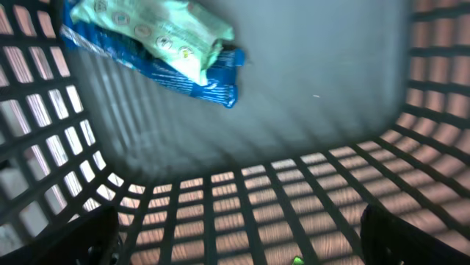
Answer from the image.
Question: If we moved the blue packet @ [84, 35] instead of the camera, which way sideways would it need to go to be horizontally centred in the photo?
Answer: right

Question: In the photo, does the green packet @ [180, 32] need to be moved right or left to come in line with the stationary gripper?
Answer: right

